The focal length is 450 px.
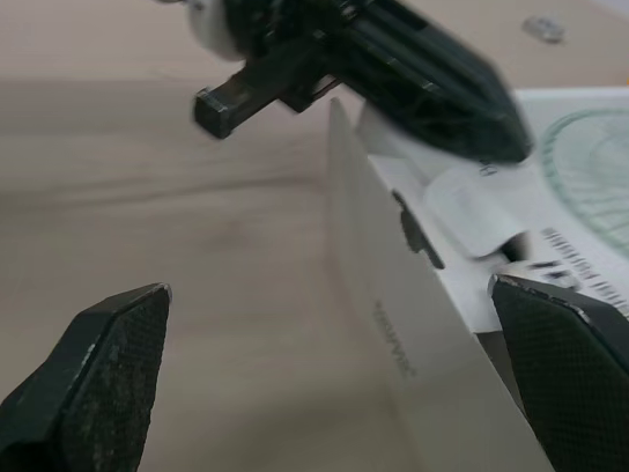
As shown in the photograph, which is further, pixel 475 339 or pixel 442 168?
pixel 442 168

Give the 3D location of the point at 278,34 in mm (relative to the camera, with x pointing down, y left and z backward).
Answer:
(-71, 13, -161)

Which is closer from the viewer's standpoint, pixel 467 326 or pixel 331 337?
pixel 467 326

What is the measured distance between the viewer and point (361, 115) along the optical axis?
0.18 meters

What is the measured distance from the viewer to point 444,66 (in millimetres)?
153

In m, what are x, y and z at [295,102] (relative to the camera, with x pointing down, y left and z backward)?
(-0.050, 0.008, -0.174)

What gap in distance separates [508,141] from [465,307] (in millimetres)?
69

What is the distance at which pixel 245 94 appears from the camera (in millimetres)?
144

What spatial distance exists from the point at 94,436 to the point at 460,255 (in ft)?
0.34

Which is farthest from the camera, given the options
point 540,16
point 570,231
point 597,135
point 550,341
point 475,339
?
point 540,16

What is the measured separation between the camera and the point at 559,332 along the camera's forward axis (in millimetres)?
78

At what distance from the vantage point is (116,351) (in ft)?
0.23

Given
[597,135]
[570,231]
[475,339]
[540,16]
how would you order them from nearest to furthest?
[475,339] < [570,231] < [597,135] < [540,16]

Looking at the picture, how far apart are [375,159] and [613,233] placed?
0.08 m

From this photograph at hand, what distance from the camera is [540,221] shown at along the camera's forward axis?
139 mm

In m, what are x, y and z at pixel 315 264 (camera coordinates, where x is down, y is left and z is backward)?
(0.014, 0.000, -0.218)

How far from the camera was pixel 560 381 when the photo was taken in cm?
7.7

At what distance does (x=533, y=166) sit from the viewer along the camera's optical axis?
0.16 m

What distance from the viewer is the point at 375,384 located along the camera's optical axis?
6.91 inches

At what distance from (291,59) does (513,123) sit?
78 mm

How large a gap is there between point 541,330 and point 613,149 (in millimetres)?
124

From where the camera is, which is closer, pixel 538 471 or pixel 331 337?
pixel 538 471

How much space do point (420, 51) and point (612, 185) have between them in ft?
0.26
